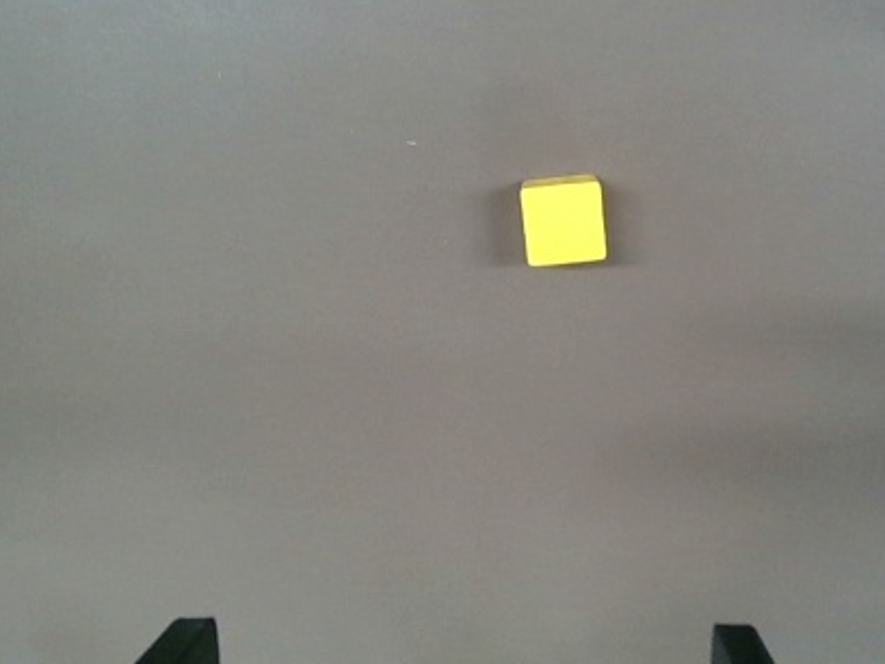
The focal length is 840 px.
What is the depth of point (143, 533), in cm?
64.3
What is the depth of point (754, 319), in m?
0.584
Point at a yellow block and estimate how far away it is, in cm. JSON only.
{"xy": [563, 217], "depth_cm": 51.7}
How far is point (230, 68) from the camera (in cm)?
54.2
